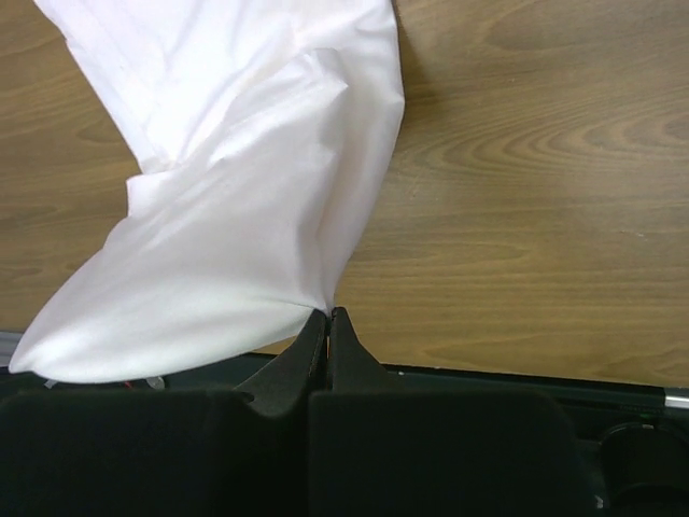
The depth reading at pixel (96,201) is 43.5cm.
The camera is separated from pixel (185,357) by 19.5cm.
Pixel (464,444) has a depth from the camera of 3.1cm.
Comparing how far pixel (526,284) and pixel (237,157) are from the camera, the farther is pixel (526,284).
